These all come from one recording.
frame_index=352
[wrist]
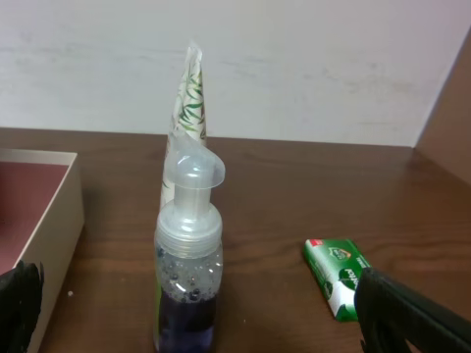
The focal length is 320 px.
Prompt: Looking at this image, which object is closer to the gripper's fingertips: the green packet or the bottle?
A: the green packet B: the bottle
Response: B

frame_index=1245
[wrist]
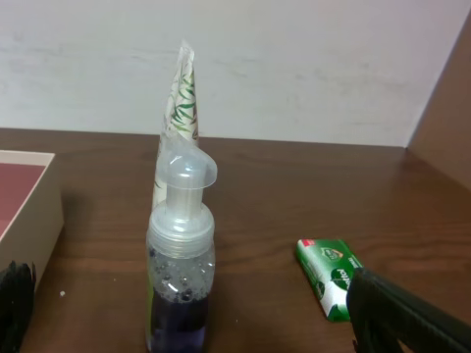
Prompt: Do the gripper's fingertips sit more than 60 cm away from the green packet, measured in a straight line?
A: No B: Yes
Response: A

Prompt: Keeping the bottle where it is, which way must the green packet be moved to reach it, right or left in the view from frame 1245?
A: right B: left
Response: B

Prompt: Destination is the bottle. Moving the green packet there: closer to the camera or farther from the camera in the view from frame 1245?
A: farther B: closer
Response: B

